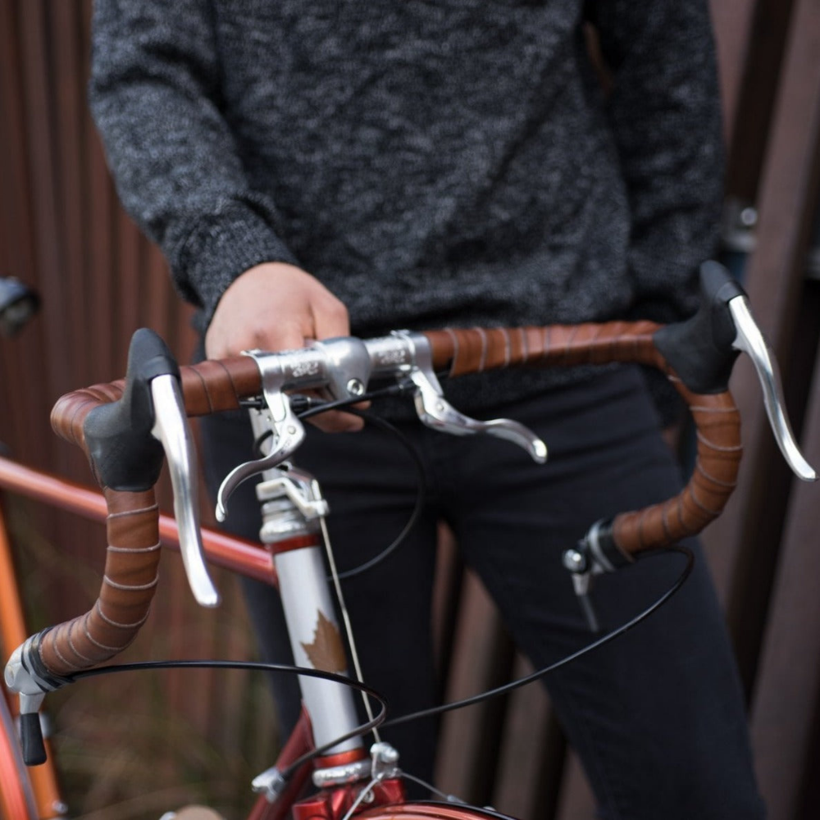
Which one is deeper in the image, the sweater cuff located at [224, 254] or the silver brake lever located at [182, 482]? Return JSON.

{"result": "sweater cuff"}

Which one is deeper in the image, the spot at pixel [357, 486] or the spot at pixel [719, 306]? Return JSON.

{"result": "spot at pixel [357, 486]"}

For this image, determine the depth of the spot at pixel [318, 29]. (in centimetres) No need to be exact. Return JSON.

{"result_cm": 126}

